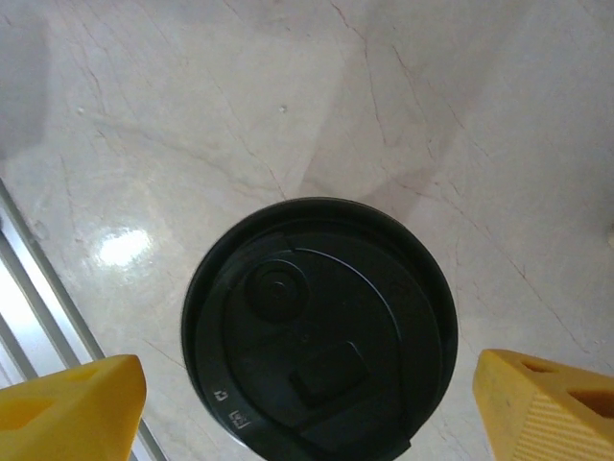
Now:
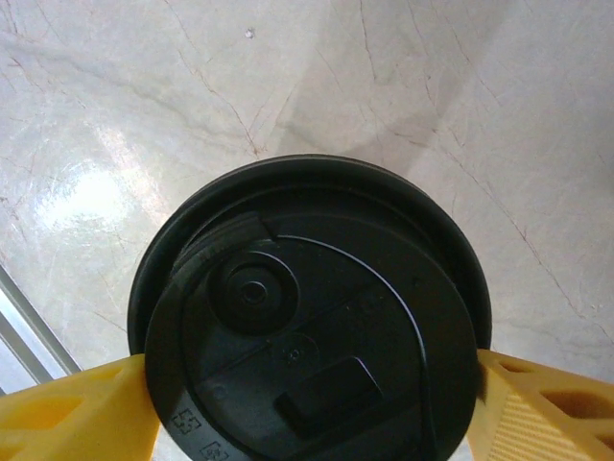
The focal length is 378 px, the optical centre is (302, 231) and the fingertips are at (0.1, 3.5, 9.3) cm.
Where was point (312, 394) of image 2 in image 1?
[320, 373]
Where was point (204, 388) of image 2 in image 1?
[237, 363]
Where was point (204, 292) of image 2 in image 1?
[243, 289]
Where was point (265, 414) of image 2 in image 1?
[281, 386]
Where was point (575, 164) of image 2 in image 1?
[563, 211]
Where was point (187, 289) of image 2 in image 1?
[231, 285]
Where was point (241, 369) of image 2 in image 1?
[265, 348]
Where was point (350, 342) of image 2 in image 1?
[346, 330]
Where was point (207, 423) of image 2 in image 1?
[237, 391]
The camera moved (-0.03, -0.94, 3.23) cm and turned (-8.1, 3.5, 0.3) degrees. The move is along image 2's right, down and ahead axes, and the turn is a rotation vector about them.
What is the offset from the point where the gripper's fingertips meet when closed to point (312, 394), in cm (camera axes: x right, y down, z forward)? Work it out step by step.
Same point in image 1: (320, 373)
Lens distortion: small
Without the rotation = (320, 373) rotated by (8.1, -3.5, -0.3) degrees = (297, 315)
Disparity in y = 315 - 394 = -79 px
Pixels from centre = 315 - 231 = 84 px
Depth = (focal length * move down - pixels from centre * move ahead) / disparity = (378 * (-0.94) - 84 * 3.23) / (-79) = (-355.32 - 271.32) / (-79) = -626.64 / (-79) = 7.9 cm
Right of the camera = (x - centre x) * depth / focal length = (312 - 302) * 7.9 / 378 = 0.2 cm
Down from the camera = (y - centre y) * depth / focal length = (394 - 231) * 7.9 / 378 = 3.4 cm
From the fingertips = (right, down, depth) - fingertips = (0.2, 3.4, 7.9) - (0.1, 3.5, 9.3) = (0.1, -0.1, -1.4) cm
Would the fingertips close on that exact spot? yes
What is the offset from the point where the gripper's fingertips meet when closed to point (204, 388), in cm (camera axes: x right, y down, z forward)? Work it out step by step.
Same point in image 1: (237, 363)
Lens distortion: small
Without the rotation = (237, 363) rotated by (8.1, -3.5, -0.3) degrees = (216, 307)
Disparity in y = 307 - 388 = -81 px
Pixels from centre = 307 - 231 = 76 px
Depth = (focal length * move down - pixels from centre * move ahead) / disparity = (378 * (-0.94) - 76 * 3.23) / (-81) = (-355.32 - 245.48) / (-81) = -600.8 / (-81) = 7.4 cm
Right of the camera = (x - centre x) * depth / focal length = (204 - 302) * 7.4 / 378 = -1.9 cm
Down from the camera = (y - centre y) * depth / focal length = (388 - 231) * 7.4 / 378 = 3.1 cm
From the fingertips = (right, down, depth) - fingertips = (-1.9, 3.1, 7.4) - (0.1, 3.5, 9.3) = (-2.0, -0.4, -1.9) cm
Would the fingertips close on that exact spot? maybe
